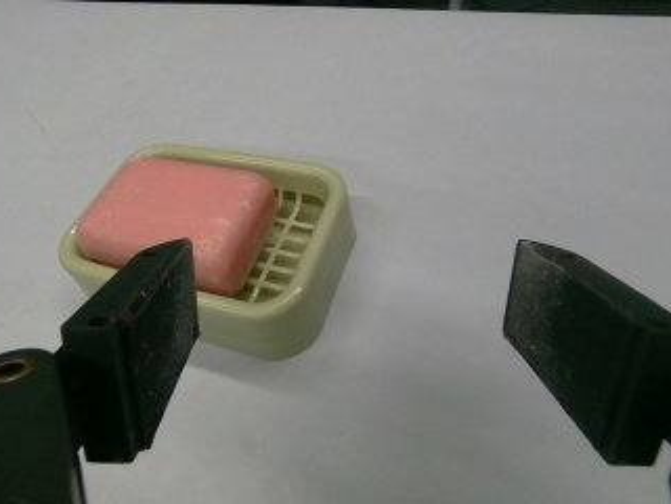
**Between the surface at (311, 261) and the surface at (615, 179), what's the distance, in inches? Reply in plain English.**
The distance from the surface at (311, 261) to the surface at (615, 179) is 6.3 inches.

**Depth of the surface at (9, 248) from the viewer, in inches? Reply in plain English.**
The estimated depth of the surface at (9, 248) from the camera is 9.9 inches.

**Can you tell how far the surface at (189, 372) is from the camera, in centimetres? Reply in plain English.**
The surface at (189, 372) is at a depth of 19.2 centimetres.

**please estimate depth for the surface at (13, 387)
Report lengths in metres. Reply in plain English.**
The distance between the lens and the surface at (13, 387) is 0.059 metres.

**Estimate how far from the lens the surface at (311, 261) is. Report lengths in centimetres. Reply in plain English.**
The range from the camera to the surface at (311, 261) is 18.0 centimetres.

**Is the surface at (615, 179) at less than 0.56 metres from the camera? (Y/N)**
Y

